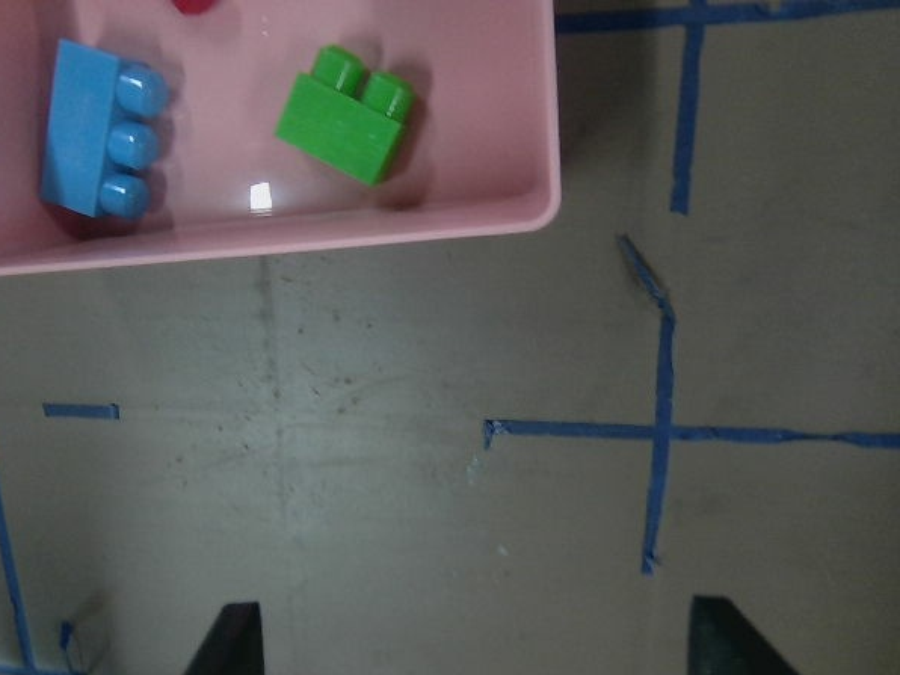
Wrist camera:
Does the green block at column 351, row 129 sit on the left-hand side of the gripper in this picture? Yes.
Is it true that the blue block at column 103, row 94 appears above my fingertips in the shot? Yes.
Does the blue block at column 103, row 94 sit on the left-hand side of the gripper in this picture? Yes.
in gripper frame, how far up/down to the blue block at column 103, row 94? Up: 18.4 centimeters.
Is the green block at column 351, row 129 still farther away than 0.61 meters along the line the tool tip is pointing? No.
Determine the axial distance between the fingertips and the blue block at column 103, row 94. 26.5 centimeters.
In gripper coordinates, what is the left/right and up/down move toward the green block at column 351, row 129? Left: 5.0 centimeters / up: 16.0 centimeters.
